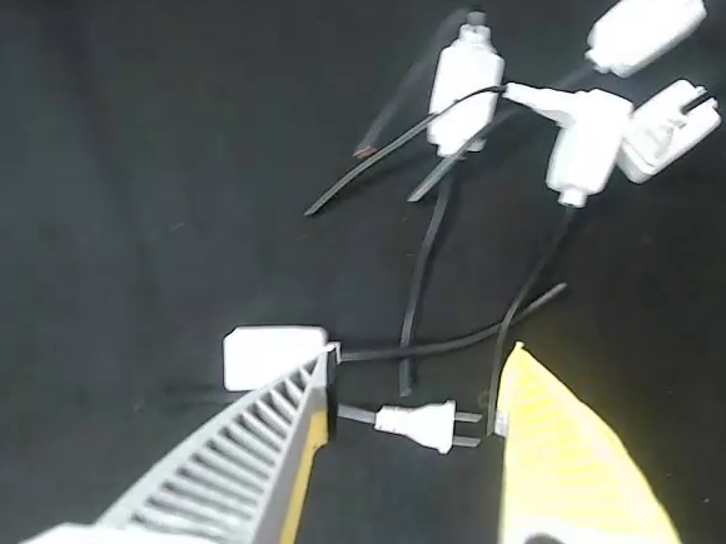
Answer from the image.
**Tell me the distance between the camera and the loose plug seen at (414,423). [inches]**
11.8

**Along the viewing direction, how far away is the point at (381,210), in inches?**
12.7

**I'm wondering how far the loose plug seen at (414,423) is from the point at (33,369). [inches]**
8.7

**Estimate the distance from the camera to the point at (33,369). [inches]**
13.0

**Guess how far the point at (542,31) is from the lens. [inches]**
12.8

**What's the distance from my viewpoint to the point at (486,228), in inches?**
12.5

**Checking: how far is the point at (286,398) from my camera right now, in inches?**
4.5

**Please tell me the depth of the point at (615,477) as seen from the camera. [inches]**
3.5

